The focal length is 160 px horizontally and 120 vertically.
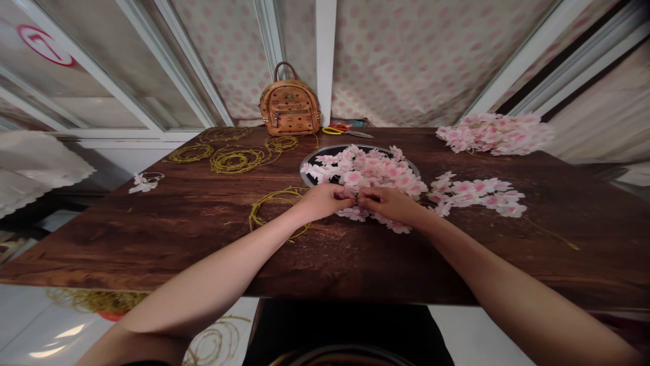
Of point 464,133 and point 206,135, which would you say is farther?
point 206,135

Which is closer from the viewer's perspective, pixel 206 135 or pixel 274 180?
pixel 274 180

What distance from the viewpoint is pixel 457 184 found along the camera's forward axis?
1.106 feet

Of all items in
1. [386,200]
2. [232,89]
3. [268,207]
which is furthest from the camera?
[232,89]

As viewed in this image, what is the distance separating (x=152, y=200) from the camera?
1.180ft

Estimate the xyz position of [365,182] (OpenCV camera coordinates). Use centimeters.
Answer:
(10.6, 0.4, 34.9)

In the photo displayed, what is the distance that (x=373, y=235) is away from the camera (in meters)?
0.281

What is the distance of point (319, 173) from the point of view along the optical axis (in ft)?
1.194

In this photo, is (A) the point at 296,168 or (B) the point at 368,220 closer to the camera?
(B) the point at 368,220

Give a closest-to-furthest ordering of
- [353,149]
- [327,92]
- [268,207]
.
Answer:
[268,207]
[353,149]
[327,92]

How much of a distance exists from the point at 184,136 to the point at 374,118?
95.0 centimetres

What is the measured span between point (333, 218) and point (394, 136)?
1.612 feet

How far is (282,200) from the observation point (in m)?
0.347

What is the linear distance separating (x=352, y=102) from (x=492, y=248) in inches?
29.31

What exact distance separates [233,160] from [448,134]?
25.96 inches

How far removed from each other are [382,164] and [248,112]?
70.0cm

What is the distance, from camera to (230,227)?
0.299 metres

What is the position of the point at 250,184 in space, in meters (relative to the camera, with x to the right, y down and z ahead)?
(-0.167, 0.011, 0.394)

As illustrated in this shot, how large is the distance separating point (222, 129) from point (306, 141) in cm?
37.7

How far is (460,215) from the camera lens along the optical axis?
31.6 cm

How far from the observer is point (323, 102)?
587 millimetres

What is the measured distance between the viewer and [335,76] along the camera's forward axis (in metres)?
0.614

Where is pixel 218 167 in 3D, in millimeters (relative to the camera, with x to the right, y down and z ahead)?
(-274, -51, 440)
